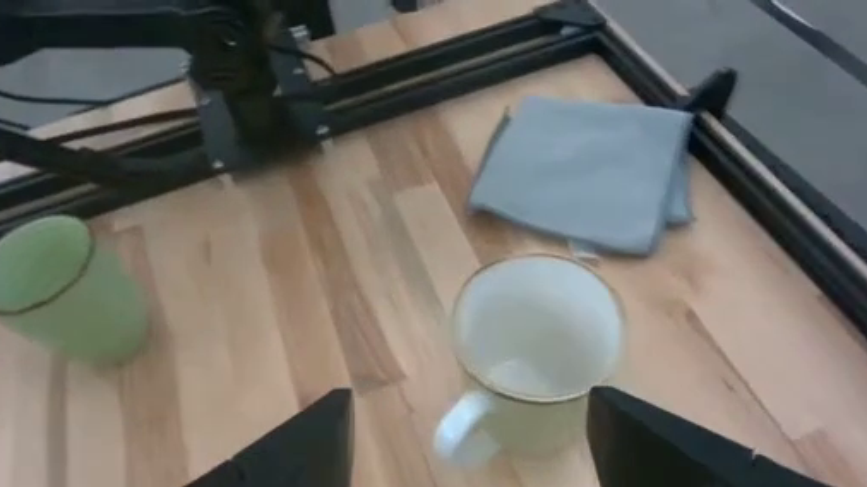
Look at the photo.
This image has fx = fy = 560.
Find: distance between gripper tips and the bright green ceramic mug at <57, 288>. Answer: Roughly 15.0 in.
Where does the cream-white mug at <509, 300> sit, left or right, with respect to the gripper? Answer: Right.
fingers to the grey cloth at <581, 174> how far Answer: Roughly 16.8 in.
